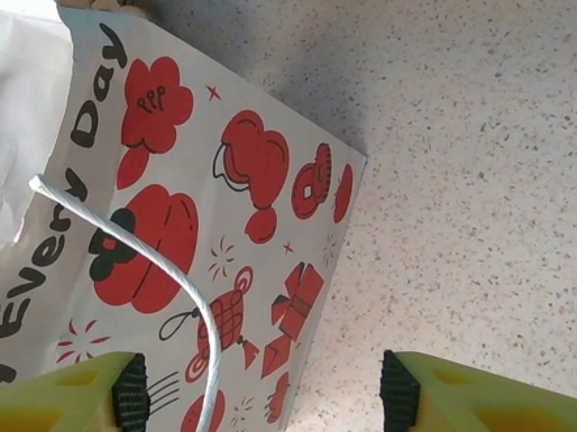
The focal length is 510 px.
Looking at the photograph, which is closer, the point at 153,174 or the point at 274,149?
the point at 153,174

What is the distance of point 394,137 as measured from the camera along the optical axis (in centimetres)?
36.7

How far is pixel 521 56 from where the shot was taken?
33.3cm

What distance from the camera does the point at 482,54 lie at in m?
0.35

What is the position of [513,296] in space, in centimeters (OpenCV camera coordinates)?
(13.5, 4.8, 31.8)

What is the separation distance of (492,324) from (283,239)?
139 mm

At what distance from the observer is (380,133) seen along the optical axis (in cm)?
37.3

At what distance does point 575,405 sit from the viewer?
7.2 centimetres

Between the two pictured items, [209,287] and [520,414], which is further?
[209,287]

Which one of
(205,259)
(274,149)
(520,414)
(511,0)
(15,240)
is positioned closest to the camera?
(520,414)

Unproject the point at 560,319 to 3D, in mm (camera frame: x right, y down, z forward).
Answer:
(155, 59, 305)

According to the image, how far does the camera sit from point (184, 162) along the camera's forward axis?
21.9 centimetres

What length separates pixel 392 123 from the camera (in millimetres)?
370

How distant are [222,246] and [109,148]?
8.9 cm

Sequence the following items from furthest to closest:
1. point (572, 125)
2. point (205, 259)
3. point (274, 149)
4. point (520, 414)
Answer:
point (572, 125), point (274, 149), point (205, 259), point (520, 414)

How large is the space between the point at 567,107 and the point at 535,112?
1.7cm

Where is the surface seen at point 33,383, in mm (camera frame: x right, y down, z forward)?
(-39, 25, 76)

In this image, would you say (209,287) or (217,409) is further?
(217,409)

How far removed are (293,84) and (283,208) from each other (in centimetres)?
16.1

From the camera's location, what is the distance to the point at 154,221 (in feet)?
0.69

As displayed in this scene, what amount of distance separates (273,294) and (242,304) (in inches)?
1.20

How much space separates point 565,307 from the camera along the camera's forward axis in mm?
304

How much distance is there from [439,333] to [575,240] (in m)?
0.10
